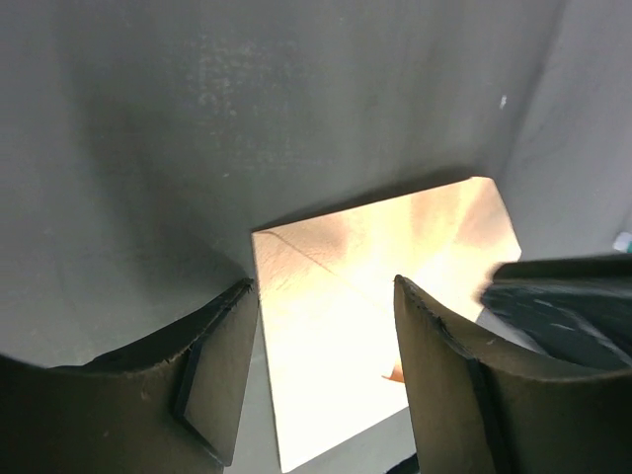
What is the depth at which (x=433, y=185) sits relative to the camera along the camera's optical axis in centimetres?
18.9

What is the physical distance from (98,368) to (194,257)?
0.071 metres

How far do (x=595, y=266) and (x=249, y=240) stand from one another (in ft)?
0.519

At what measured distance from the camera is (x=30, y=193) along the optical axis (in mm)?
98

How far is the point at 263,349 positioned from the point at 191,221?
74mm

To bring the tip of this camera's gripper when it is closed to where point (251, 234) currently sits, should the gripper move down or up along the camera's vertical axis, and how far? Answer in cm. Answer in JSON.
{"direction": "up", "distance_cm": 2.0}

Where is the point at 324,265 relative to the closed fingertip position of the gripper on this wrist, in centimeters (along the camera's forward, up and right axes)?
(2.1, 0.7, 0.1)

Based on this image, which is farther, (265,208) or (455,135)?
(455,135)

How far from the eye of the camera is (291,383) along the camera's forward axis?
195mm

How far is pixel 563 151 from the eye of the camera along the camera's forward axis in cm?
24.9

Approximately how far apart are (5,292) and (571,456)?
132 millimetres

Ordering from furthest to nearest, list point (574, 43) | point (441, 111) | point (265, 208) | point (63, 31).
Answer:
1. point (574, 43)
2. point (441, 111)
3. point (265, 208)
4. point (63, 31)

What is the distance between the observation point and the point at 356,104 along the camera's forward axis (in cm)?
14.3

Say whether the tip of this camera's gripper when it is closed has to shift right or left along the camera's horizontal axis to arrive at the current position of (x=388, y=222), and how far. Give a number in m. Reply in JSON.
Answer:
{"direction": "right", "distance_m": 0.030}

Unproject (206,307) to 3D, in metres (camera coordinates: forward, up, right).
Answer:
(0.110, -0.020, -0.033)

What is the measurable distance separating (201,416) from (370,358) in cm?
14.7

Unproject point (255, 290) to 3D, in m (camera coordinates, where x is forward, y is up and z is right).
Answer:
(0.149, -0.021, -0.025)

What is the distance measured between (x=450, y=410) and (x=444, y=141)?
5.17 inches

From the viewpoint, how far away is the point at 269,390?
0.617ft

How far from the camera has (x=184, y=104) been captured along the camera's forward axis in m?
0.110

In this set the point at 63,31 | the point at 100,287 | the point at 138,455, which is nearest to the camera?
the point at 138,455

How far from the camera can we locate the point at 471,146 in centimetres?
19.3

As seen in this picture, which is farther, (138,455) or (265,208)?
(265,208)

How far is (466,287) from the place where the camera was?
24.7 cm

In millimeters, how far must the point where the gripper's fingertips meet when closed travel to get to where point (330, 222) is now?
28

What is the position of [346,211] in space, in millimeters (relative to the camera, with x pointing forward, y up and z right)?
(163, 11, 11)

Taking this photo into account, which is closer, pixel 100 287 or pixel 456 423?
pixel 456 423
